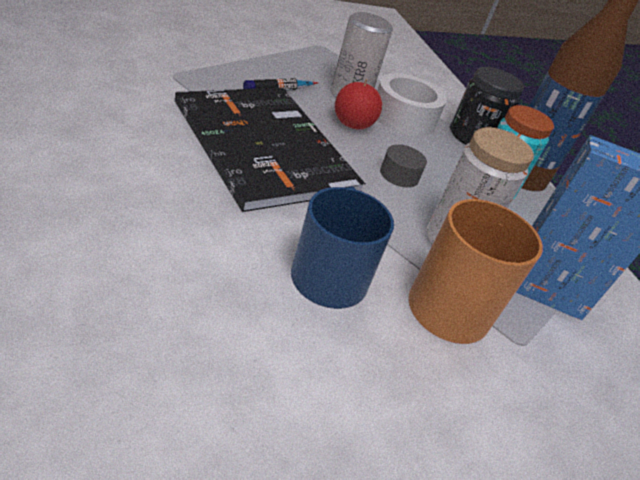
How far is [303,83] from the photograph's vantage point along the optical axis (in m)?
0.828

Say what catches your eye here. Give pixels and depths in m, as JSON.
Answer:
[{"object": "book", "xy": [264, 146], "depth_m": 0.670}, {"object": "mug", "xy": [469, 277], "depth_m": 0.467}]

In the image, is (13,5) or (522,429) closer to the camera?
(522,429)

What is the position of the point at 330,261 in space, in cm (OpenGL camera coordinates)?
(0.9, -1.9, -48.1)

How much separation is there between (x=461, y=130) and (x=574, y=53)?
195 mm

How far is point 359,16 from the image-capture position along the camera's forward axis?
0.779m

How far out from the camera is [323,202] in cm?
52.2

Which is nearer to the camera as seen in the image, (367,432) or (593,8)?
(367,432)

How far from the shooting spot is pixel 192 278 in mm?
508

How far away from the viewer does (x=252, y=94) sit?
2.498 feet

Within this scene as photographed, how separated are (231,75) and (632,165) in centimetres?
56.6

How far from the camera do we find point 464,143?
2.695 feet

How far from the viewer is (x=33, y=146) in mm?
597

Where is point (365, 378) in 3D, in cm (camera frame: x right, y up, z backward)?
(3.9, -12.0, -46.9)

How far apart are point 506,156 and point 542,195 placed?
273 millimetres

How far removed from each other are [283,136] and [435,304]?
31.5 cm

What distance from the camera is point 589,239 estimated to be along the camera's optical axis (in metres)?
0.528
